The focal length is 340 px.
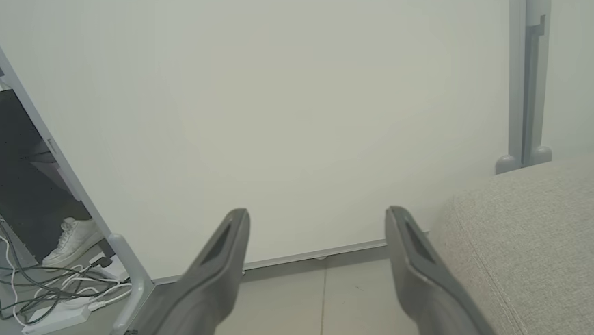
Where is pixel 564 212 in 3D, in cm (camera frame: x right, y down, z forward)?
(28.7, 4.7, 34.0)

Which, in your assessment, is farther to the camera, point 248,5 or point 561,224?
point 248,5

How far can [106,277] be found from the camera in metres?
1.17

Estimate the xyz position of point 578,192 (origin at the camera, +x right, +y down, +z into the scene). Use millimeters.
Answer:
(320, 28, 359)

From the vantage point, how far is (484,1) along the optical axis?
0.61 m

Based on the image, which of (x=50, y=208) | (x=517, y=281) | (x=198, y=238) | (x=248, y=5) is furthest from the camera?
(x=50, y=208)

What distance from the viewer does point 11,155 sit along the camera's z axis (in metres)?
1.28

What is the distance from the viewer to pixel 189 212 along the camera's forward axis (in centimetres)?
84.4

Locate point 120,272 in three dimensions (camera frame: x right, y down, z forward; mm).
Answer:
(-607, 361, 1157)

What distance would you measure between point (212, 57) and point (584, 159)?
2.109 feet

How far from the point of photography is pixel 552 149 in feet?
2.35

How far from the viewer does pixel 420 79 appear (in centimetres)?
67.3

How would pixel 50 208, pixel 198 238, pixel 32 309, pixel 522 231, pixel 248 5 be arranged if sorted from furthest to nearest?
pixel 50 208, pixel 32 309, pixel 198 238, pixel 248 5, pixel 522 231

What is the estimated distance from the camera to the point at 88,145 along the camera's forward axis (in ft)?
2.57

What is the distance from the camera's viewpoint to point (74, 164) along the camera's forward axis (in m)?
0.81

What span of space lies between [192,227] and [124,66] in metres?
0.40

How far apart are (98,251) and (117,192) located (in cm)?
75.7

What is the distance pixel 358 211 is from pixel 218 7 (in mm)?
525

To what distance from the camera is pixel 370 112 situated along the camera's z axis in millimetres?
708

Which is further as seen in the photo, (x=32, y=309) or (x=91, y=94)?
(x=32, y=309)

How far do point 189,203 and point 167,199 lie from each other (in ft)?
0.17

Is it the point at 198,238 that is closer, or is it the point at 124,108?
the point at 124,108

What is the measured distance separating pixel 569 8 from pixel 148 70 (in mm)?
815
